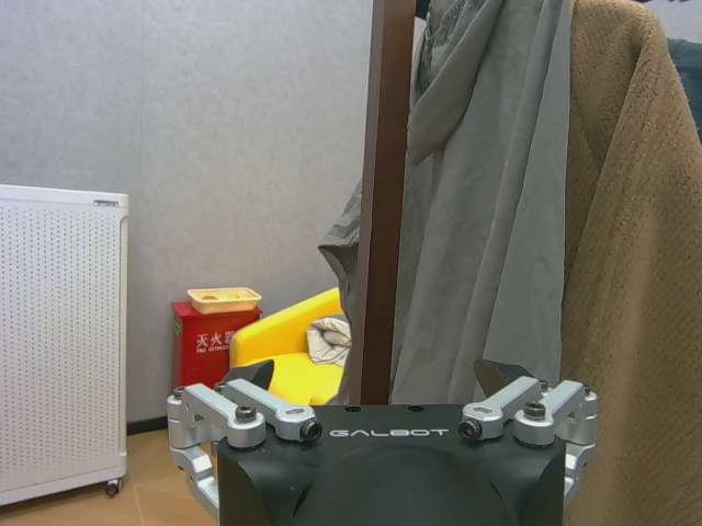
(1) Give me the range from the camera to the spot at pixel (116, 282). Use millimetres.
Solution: 1332 mm
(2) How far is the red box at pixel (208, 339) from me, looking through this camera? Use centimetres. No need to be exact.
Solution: 170 cm
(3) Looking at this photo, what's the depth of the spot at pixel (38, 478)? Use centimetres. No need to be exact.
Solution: 130 cm
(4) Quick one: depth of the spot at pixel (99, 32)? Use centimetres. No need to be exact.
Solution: 152 cm
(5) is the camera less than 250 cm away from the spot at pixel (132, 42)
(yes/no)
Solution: yes
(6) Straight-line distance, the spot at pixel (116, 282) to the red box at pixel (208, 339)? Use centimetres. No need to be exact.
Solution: 47 cm
